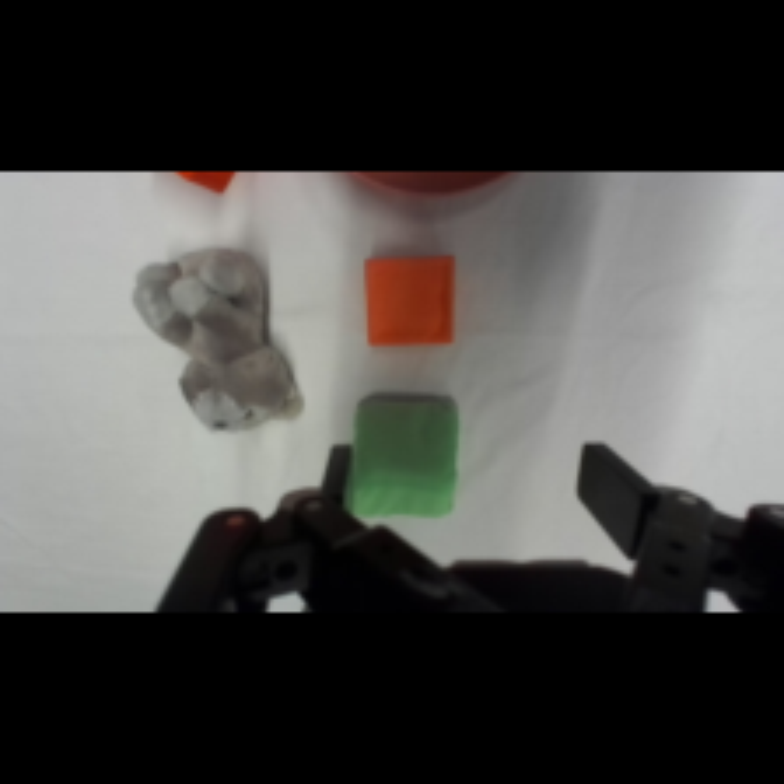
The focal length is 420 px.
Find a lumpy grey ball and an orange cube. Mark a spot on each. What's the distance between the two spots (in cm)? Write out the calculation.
Lumpy grey ball: pixel (218, 337), depth: about 28.1 cm
Orange cube: pixel (411, 299), depth: about 27.0 cm
Offset in the image plane: about 12.9 cm
Depth offset = 28.1 - 27.0 = 1.1 cm
Distance = sqrt(offset in the image plane^2 + depth offset^2) = sqrt(12.9^2 + 1.1^2) = 12.9 cm
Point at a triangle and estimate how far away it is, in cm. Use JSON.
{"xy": [407, 456], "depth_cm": 31.4}
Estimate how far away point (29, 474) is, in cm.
37.2
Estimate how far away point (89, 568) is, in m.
0.397
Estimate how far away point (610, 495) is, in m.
0.128
